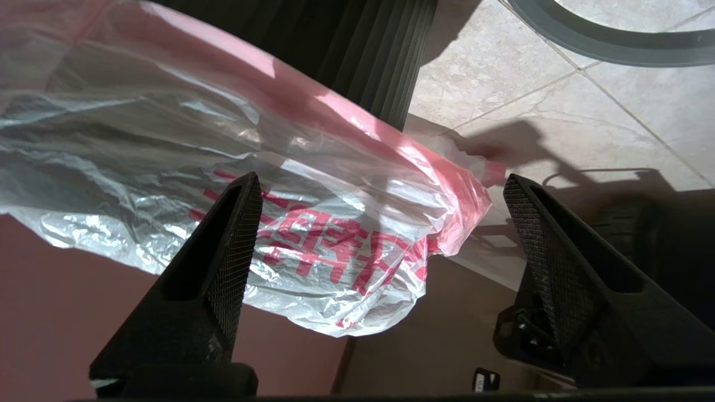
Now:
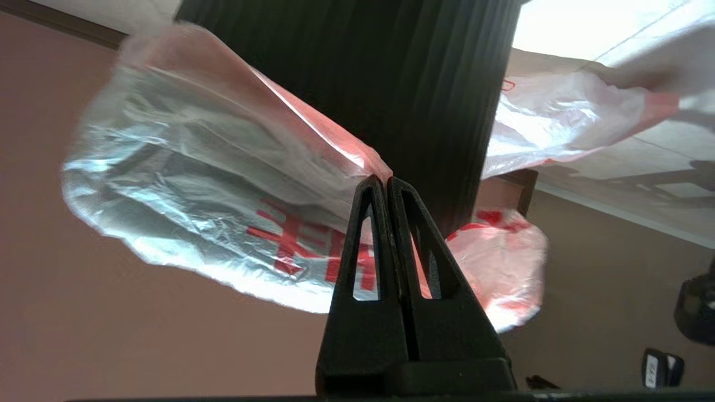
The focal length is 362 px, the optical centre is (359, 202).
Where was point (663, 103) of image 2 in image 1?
[496, 169]
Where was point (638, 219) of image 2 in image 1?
[467, 264]
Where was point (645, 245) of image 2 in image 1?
[471, 286]
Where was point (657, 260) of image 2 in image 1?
[479, 298]
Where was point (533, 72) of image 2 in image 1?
[407, 130]
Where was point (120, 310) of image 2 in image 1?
out of view
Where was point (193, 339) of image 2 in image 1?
out of view
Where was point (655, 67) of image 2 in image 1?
[491, 143]
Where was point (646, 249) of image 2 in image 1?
[472, 289]
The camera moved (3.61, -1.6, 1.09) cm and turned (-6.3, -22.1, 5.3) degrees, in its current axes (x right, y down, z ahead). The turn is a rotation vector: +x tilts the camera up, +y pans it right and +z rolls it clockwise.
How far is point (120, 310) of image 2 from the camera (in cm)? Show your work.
Same point in image 1: out of view, so can't triangulate
Estimated depth ~ 75.1 cm
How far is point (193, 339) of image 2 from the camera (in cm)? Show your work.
Same point in image 1: out of view, so can't triangulate
Estimated depth ~ 75.5 cm
